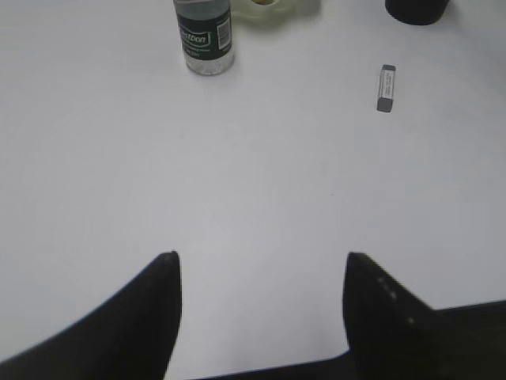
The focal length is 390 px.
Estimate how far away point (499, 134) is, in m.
0.420
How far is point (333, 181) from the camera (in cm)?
38.7
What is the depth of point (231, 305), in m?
0.323
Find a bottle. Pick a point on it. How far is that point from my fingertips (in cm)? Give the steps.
Where the fingertips would meet: at (262, 291), depth ≈ 12.0 cm
Bottle: at (202, 19), depth ≈ 39.7 cm
Forward = object depth − fingertip depth = 39.7 − 12.0 = 27.7 cm
Right of the fingertips ≈ -5.4 cm
Down from the fingertips ≈ -19.5 cm
Straight-line distance = √(forward² + right² + down²) = √(27.7² + (-5.4)² + (-19.5)²) = 34.3 cm
